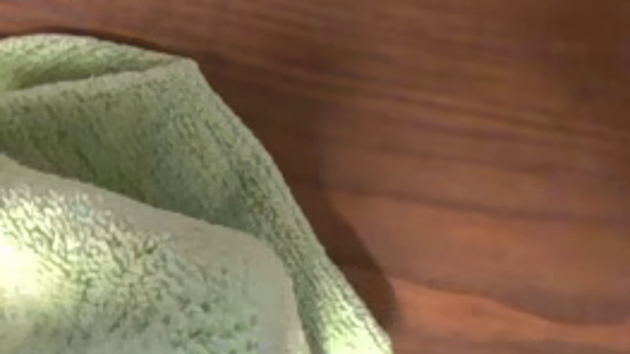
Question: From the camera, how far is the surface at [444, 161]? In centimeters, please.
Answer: 29.4 cm

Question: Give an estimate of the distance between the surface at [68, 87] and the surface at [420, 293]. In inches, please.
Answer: 5.7 in

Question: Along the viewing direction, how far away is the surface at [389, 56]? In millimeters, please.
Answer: 292 mm

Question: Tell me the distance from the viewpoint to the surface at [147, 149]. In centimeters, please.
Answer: 25.8 cm

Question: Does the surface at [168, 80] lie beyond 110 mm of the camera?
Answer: yes

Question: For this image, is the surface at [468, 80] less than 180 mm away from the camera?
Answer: no

